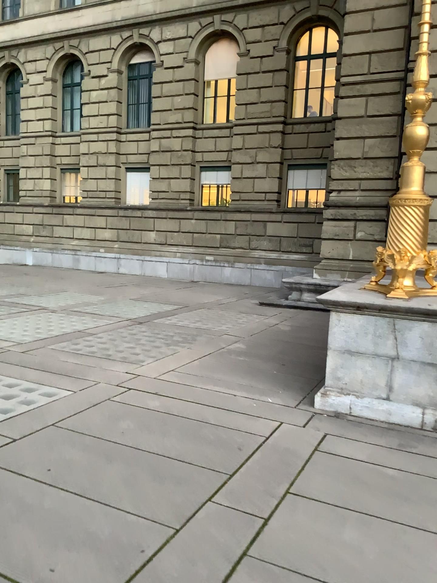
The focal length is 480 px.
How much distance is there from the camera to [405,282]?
472cm

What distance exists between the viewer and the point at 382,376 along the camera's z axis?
4652mm

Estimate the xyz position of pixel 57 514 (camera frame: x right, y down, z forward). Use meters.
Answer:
(-0.93, 1.33, 2.81)

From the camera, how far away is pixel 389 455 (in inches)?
152

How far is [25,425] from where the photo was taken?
4.03 m

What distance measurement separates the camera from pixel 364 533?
281cm

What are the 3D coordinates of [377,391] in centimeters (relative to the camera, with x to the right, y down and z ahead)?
(155, 103, 469)

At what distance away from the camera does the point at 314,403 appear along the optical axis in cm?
486

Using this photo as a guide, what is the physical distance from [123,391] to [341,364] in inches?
87.5

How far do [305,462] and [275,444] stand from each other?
35 cm

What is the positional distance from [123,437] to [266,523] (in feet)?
4.92

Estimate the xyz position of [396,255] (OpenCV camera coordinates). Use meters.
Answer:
(1.78, -0.30, 4.81)

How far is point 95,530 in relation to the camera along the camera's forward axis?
2682mm

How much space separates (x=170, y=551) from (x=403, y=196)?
3851 mm

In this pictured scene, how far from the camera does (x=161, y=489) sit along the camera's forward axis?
3152 mm

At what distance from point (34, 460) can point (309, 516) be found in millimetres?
1948

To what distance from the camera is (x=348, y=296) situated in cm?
477
